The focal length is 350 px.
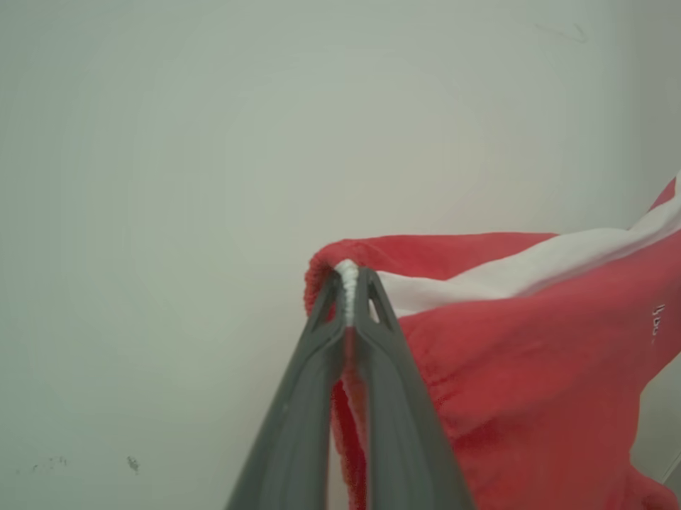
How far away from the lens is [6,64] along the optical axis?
154mm

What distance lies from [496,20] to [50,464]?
0.456 m

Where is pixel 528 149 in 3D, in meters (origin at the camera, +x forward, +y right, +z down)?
(0.344, 0.191, -0.107)

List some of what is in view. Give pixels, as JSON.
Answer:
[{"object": "garment", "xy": [529, 354]}]

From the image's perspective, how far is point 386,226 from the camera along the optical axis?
26.1 cm

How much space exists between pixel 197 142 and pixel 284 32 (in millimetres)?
92

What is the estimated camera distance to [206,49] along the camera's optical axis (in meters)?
0.197

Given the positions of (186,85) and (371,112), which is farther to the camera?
(371,112)

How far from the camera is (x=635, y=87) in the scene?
1.391ft

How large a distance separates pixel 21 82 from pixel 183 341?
0.487ft

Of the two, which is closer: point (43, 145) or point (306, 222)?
point (43, 145)

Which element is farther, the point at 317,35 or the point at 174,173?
the point at 317,35

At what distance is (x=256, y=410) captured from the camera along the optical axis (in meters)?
0.216

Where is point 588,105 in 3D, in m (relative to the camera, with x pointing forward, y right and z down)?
(0.384, 0.284, -0.172)

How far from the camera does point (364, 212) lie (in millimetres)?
251

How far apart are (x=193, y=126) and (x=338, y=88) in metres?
0.101

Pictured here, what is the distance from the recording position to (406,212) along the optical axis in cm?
27.0

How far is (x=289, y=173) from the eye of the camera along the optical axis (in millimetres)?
222
